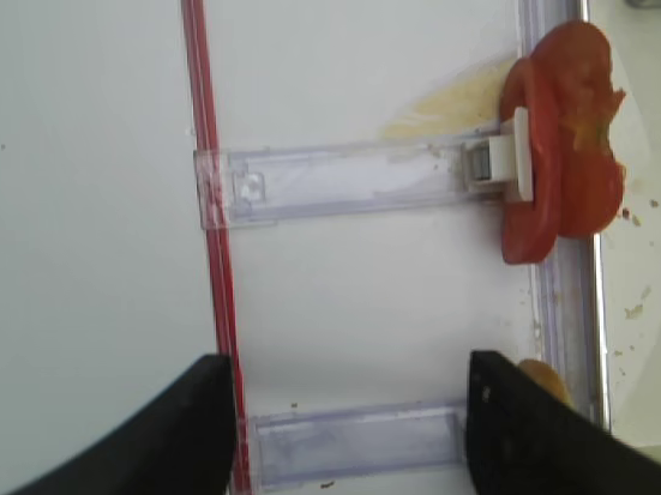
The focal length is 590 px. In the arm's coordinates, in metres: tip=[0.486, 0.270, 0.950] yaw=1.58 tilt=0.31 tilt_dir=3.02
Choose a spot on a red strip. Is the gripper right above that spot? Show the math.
Red strip: at (222, 300)
Going straight down, the gripper lands at: (331, 290)
Offset right in the picture: about -0.056 m
Offset up in the picture: about -0.004 m
Picture right, in the arm's axes = (cos(yaw), sin(yaw)) = (cos(1.58), sin(1.58)) = (-0.009, 1.000)
Picture up, in the arm's axes = (-sin(yaw), cos(yaw)) = (-1.000, -0.009)
Move = offset right * picture right + offset up * picture up = -0.056 * (-0.009, 1.000) + (-0.004) * (-1.000, -0.009) = (0.005, -0.056) m
Target = tip + move = (0.486, 0.270) + (0.005, -0.056) = (0.491, 0.214) m
Length of the move = sqrt(0.005^2 + (-0.056)^2) = 0.056 m
Lined up (within 0.02 m)? 0.056 >= 0.02, so no
